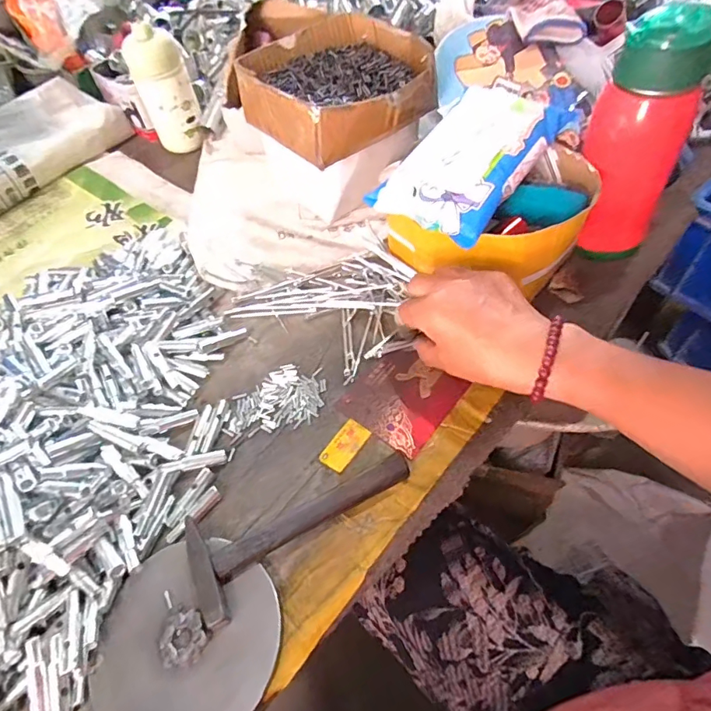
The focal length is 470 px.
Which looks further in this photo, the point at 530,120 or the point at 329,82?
the point at 329,82

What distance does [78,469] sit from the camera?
0.369m

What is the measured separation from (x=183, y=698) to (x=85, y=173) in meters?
0.638

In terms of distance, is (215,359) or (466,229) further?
(215,359)

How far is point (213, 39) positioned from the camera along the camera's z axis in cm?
69.5

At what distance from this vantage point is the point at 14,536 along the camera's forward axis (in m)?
0.319

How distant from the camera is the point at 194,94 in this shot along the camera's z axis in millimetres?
644

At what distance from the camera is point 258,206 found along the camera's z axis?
1.940 feet

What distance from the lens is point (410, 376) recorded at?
428 mm

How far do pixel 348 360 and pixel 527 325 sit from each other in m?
0.170

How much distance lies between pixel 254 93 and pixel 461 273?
0.955 feet

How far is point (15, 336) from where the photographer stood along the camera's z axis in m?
0.445

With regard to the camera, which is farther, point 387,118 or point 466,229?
point 387,118

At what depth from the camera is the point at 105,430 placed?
38.9 cm

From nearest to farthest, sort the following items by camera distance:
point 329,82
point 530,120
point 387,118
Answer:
point 530,120
point 387,118
point 329,82

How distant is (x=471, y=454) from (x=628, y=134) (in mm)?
295

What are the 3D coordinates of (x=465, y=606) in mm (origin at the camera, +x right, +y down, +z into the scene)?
(100, 228, 426)

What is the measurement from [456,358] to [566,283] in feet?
0.560

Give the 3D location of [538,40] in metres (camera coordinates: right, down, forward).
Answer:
(0.208, -0.358, 0.531)

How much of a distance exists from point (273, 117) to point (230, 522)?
1.265 ft

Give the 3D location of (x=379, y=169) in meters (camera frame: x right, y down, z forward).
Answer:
(0.026, -0.206, 0.518)

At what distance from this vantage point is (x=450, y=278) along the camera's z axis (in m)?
0.381

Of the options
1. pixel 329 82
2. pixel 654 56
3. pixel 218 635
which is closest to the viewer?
pixel 218 635
